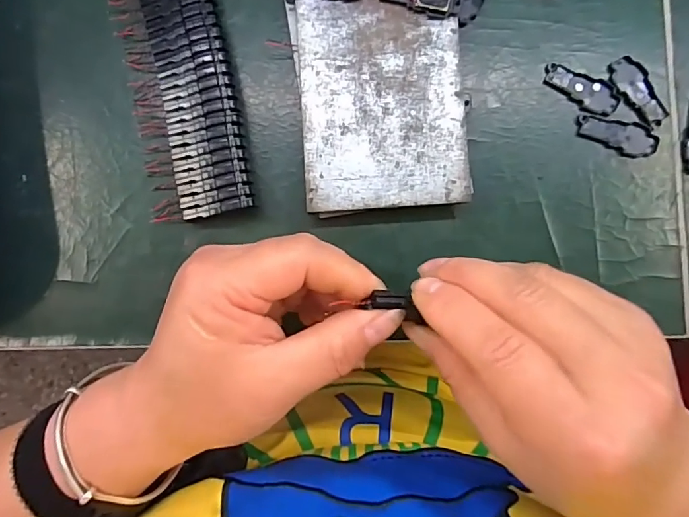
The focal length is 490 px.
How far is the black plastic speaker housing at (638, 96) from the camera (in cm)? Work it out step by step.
Opposite edges: (617, 59), (662, 124)
Actual size ≈ 4.0 cm
Size in pixels = √((662 − 617)² + (124 − 59)²) = 79 px
Distance = focal length × actual size ÷ size in pixels = 490 × 4.0 ÷ 79 = 24.8 cm
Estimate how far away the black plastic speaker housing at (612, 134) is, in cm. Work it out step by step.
Opposite edges: (576, 131), (658, 144)
Actual size ≈ 4.2 cm
Size in pixels = √((658 − 576)² + (144 − 131)²) = 83 px
Distance = focal length × actual size ÷ size in pixels = 490 × 4.2 ÷ 83 = 24.8 cm
